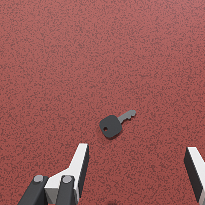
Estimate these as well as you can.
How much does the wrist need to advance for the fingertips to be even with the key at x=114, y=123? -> About 0.058 m.
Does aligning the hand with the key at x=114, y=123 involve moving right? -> No.
